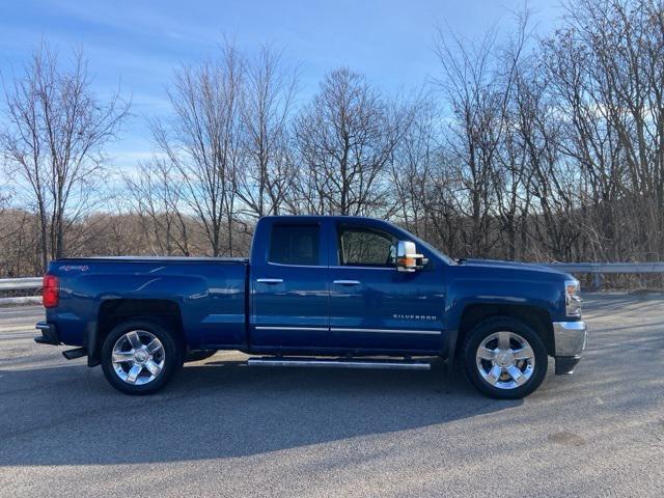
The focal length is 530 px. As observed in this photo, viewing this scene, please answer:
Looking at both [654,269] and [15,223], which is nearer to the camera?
[654,269]

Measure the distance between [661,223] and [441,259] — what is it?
16259 millimetres

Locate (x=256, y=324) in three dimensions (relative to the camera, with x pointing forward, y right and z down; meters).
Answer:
(5.52, -0.79, 0.79)

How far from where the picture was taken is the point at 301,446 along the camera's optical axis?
13.7 feet

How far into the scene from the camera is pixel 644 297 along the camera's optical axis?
542 inches

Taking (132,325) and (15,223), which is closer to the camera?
(132,325)

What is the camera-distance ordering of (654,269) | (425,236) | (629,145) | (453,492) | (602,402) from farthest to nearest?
(425,236) > (629,145) > (654,269) > (602,402) > (453,492)

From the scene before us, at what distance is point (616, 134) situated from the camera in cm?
1984

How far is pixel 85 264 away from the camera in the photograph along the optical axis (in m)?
5.66

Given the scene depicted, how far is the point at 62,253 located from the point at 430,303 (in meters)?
18.3

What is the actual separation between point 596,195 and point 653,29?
6121 mm

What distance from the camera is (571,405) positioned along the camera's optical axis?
5125 millimetres

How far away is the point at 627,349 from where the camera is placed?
7613 millimetres

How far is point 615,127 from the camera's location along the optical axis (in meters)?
19.7

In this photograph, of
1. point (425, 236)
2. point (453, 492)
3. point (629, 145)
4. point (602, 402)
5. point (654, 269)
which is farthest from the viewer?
point (425, 236)

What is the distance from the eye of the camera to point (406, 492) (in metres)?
3.39

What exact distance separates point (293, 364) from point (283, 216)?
1.65 metres

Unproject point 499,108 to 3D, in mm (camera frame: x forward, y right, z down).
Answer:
(22422, 7143, -5993)

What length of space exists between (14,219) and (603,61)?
22.8 metres

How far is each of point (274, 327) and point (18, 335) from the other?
634 centimetres

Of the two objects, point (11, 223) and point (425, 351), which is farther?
point (11, 223)

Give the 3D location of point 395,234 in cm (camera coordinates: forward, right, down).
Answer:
(573, 69, -15)

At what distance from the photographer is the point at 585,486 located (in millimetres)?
3451
